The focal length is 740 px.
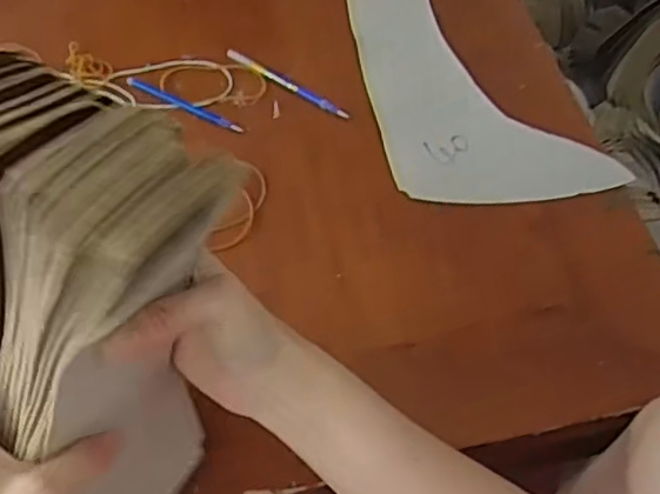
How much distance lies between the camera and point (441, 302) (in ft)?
1.659

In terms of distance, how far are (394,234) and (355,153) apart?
79 millimetres

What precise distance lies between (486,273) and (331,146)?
0.157 metres

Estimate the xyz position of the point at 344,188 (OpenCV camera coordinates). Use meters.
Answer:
(0.011, -0.044, 0.558)

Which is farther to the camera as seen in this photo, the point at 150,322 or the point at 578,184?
the point at 578,184

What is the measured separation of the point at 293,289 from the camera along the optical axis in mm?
514

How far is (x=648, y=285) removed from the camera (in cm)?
48.6

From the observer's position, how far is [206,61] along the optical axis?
0.630m

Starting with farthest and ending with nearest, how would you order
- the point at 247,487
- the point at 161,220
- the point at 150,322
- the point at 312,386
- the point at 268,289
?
the point at 268,289 > the point at 247,487 > the point at 312,386 > the point at 150,322 > the point at 161,220

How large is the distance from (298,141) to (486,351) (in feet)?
0.724

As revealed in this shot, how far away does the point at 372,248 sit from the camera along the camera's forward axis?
1.732ft

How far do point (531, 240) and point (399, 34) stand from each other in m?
0.220

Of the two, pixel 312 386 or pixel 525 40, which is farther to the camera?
pixel 525 40

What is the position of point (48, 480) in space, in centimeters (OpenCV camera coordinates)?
(-12.1, 10.0, 31.3)

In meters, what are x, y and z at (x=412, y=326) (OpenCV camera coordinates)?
(0.055, 0.053, 0.491)

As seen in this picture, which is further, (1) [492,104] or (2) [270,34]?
(2) [270,34]

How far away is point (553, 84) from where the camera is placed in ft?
2.030

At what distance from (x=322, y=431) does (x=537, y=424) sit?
178 millimetres

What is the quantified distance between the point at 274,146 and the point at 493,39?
21.9cm

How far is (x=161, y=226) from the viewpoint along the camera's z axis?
244 millimetres

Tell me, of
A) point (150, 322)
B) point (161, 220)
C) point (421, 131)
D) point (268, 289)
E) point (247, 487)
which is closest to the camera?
point (161, 220)

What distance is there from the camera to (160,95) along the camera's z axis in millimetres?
605

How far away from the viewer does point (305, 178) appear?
563 millimetres
